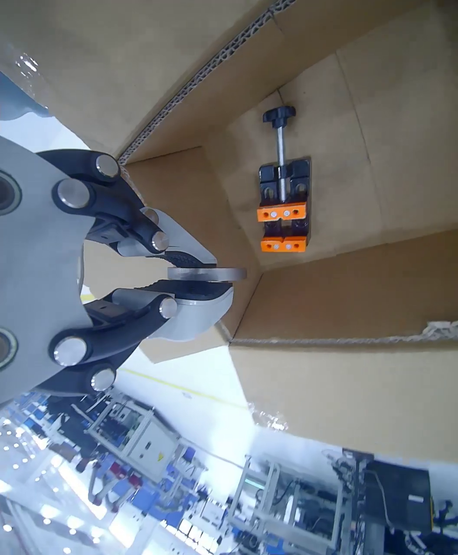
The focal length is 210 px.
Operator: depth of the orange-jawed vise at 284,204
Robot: 0.248 m
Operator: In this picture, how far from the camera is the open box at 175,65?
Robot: 0.120 m
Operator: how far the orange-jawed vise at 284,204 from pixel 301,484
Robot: 3.814 m
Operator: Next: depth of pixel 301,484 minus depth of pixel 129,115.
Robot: 2.390 m
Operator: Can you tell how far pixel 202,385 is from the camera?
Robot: 2.236 m
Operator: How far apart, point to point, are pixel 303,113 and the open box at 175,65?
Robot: 0.170 m
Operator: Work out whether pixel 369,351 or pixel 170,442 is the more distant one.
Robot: Pixel 170,442
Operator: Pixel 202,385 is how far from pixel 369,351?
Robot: 2.396 m
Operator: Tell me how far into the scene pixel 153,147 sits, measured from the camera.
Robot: 0.198 m
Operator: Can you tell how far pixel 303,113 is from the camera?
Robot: 0.228 m
